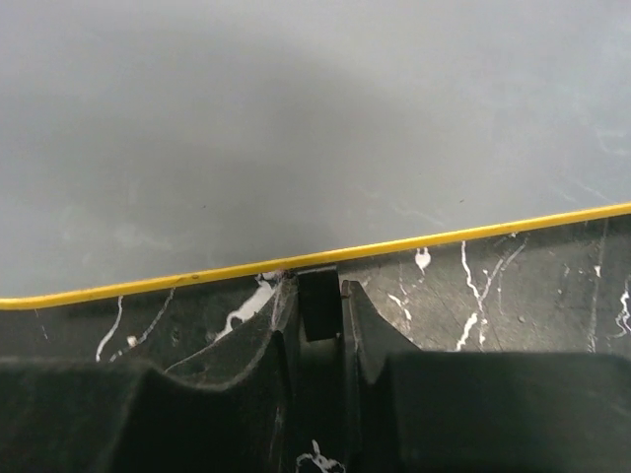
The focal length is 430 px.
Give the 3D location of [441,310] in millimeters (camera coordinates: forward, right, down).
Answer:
(157, 47, 28)

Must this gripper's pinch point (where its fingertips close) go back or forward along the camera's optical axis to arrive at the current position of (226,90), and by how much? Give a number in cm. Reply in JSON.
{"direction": "forward", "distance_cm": 2.2}

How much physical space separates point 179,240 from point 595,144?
16.5 centimetres

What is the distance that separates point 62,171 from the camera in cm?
17.2

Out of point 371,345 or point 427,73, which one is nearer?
point 371,345

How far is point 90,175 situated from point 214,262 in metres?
0.06

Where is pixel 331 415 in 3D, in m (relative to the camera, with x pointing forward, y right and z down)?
(0.149, 0.006, 0.063)

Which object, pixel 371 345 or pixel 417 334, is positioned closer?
pixel 371 345

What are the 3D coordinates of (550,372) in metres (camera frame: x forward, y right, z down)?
(0.032, 0.018, 0.011)

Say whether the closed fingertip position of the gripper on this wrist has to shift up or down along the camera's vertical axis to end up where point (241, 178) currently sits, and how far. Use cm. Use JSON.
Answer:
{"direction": "up", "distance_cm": 4.1}

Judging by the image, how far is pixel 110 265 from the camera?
0.16 metres

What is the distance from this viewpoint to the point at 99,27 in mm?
177

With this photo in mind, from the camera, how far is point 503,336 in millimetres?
153

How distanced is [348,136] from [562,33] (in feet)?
0.33

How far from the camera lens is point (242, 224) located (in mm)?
162

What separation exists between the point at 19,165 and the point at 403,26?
0.16 metres

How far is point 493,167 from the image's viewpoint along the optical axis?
0.533ft

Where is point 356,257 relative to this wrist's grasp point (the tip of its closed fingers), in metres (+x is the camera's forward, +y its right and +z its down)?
(0.008, 0.013, -0.011)

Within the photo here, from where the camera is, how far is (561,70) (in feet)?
0.55

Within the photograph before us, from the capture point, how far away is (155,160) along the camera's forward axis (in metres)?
0.17

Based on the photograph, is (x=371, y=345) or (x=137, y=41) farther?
(x=137, y=41)

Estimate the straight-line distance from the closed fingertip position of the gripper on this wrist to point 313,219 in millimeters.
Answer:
28

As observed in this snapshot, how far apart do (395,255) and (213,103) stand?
0.09 m

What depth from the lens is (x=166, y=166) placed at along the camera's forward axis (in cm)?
16.9
